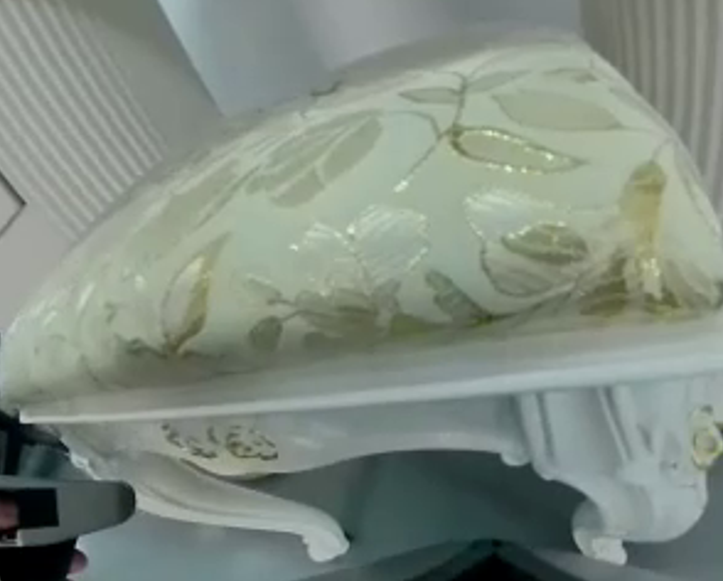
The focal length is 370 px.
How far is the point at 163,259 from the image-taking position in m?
0.096

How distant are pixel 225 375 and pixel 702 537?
44.2cm

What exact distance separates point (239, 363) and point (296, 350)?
0.017 meters

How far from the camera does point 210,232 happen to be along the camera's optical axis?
0.091m

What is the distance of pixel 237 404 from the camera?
0.094 m

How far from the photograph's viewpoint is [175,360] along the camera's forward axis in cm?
9.2

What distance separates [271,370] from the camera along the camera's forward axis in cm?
8.4

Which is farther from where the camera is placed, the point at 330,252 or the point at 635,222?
the point at 330,252

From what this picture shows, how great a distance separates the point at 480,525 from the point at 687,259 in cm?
41.8

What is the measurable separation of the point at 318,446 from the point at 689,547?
395mm

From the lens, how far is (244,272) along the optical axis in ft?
0.258

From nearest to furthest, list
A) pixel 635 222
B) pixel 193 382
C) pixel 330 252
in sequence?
pixel 635 222, pixel 330 252, pixel 193 382

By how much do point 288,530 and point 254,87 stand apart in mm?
526

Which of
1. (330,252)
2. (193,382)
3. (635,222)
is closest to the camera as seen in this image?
(635,222)

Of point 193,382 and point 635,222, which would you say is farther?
point 193,382

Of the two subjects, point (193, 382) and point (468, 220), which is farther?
point (193, 382)

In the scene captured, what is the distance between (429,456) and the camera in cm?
45.0

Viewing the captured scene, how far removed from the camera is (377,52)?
27.34 inches

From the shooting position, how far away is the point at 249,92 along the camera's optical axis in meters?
0.485

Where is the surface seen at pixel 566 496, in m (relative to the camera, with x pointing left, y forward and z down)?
(-0.215, 0.322, 0.226)

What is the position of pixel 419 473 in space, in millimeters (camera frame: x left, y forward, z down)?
(-64, 440, 235)

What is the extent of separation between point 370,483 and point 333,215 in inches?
18.90

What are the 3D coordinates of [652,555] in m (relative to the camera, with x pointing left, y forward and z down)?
(-0.275, 0.229, 0.263)
